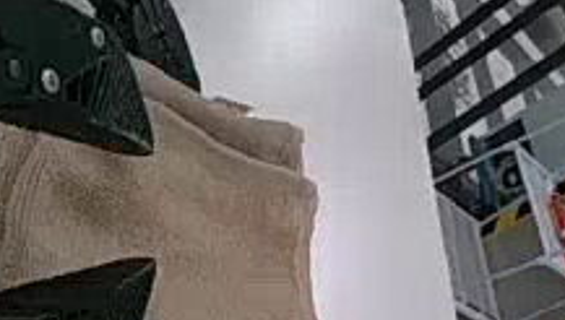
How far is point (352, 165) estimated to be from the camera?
521mm

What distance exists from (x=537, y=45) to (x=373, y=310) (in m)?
7.077

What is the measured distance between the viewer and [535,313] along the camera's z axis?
202.8 cm

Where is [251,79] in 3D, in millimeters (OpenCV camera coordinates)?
(-25, -67, 489)

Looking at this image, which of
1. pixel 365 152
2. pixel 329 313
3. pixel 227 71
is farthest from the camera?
pixel 365 152

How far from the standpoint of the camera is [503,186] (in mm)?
2549

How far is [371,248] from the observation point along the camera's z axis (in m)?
0.469

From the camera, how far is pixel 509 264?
226.6 cm

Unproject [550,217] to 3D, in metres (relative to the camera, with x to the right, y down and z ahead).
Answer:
(0.956, 0.202, 1.910)

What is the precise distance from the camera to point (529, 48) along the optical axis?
20.406 feet

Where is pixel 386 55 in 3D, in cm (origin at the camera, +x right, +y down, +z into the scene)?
(13.2, -13.0, 70.9)

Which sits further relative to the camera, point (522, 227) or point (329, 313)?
point (522, 227)

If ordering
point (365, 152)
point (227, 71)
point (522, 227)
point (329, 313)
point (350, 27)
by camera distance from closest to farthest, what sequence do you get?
point (329, 313) → point (227, 71) → point (365, 152) → point (350, 27) → point (522, 227)

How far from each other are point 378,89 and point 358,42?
6.8cm

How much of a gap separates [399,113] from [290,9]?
0.548 feet

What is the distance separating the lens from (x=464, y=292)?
2072 millimetres

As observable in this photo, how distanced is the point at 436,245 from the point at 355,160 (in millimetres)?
118

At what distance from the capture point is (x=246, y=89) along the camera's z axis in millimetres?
474

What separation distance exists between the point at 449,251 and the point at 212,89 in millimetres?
1900

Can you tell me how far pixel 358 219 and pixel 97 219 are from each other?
253 millimetres

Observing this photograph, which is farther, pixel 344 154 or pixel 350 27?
pixel 350 27

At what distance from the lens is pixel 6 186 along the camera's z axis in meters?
0.265

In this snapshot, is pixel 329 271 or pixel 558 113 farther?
pixel 558 113
